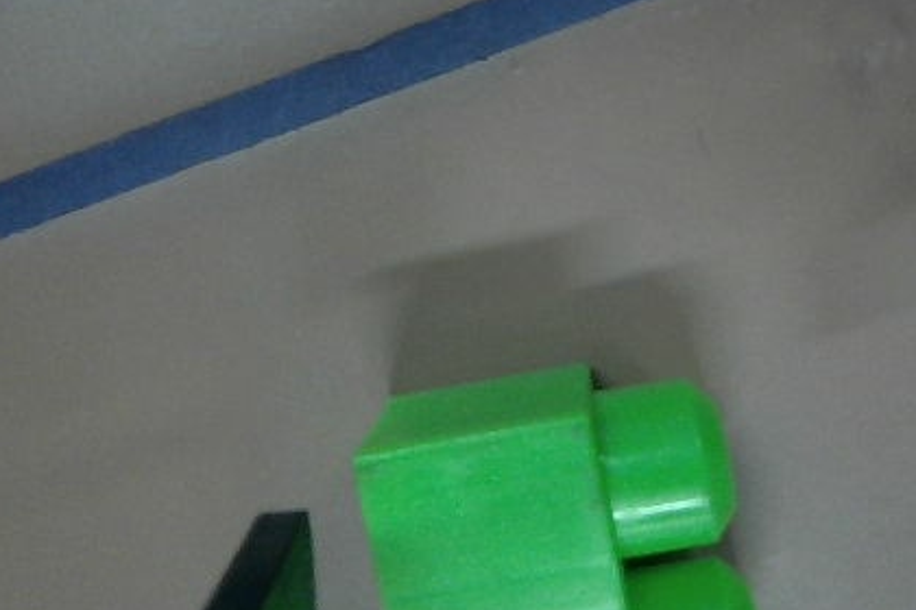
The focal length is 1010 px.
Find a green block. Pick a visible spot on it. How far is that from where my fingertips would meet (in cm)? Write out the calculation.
Where the fingertips would meet: at (615, 532), depth ~ 16.0 cm
Green block: at (509, 493), depth ~ 15.6 cm
Forward = object depth - fingertip depth = 15.6 - 16.0 = -0.4 cm
Right of the fingertips ~ -1.7 cm
Down from the fingertips ~ -0.7 cm
Straight-line distance = sqrt(forward**2 + right**2 + down**2) = sqrt((-0.4)**2 + (-1.7)**2 + (-0.7)**2) = 1.9 cm
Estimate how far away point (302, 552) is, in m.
0.14
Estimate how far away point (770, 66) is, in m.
0.18
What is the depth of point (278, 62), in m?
0.19
